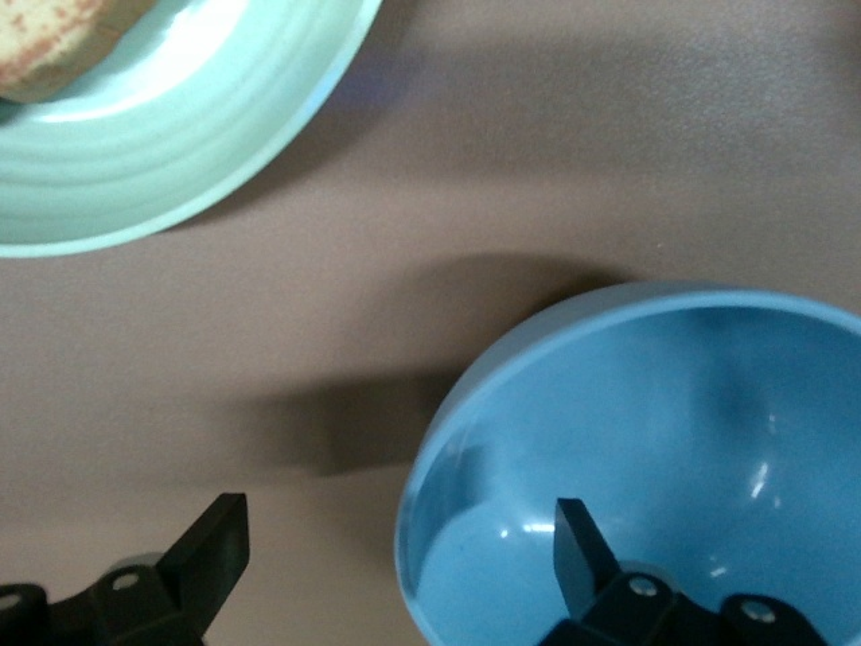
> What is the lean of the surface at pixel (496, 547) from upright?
Around 35°
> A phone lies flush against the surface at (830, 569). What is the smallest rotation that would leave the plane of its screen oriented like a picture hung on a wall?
Around 27°
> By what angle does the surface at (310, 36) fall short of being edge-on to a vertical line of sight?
Around 46°
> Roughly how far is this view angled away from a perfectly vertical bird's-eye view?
Around 21°
